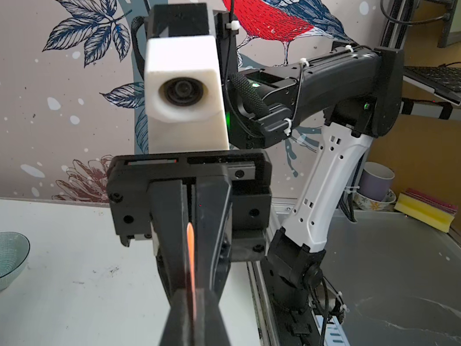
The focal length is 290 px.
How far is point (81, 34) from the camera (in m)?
0.675
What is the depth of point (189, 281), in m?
0.124
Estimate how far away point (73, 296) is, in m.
0.539
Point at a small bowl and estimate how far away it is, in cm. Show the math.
Position in the image: (368, 204)
Opposite edges: (355, 202), (396, 199)
Size in the image = √((396 − 355)² + (202 − 199)²) = 41 px
True size ≈ 12.0 cm
Depth = focal length × true size ÷ size in the image = 290 × 12.0 ÷ 41 = 84.9 cm
